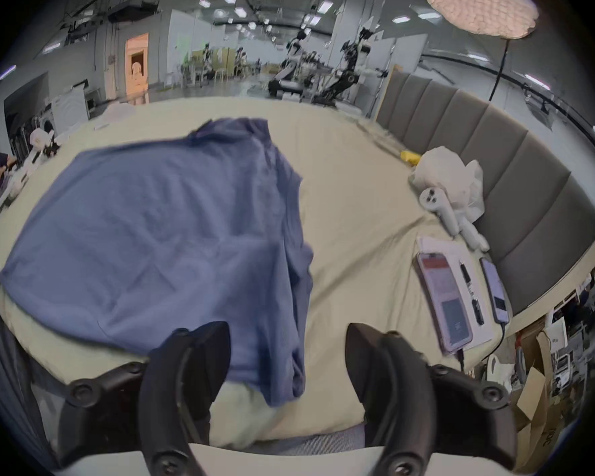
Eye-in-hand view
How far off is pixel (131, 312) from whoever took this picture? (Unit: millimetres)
140mm.
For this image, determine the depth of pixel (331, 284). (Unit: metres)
Roughly 0.213m.
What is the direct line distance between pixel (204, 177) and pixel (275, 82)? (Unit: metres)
3.943m or so.
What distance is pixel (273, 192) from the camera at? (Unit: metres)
Pixel (273, 192) sits about 0.279m away.
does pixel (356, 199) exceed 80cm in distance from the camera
No
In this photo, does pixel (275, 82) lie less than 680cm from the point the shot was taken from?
Yes
